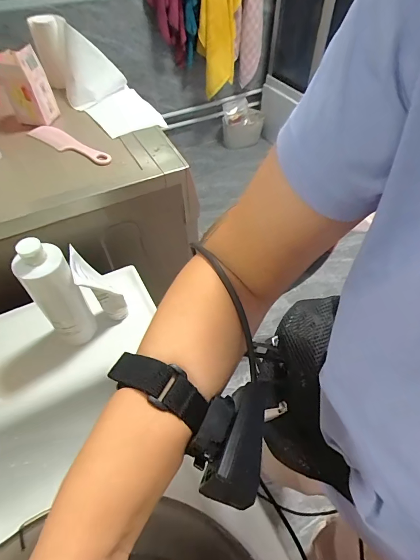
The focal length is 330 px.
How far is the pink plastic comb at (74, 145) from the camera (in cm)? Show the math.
Edge pixels: (35, 127), (107, 165)
Actual size ≈ 15.8 cm
Size in pixels = √((107 - 35)² + (165 - 127)²) = 81 px
Distance from the camera = focal length · actual size / size in pixels = 330 · 15.8 / 81 = 64.4 cm
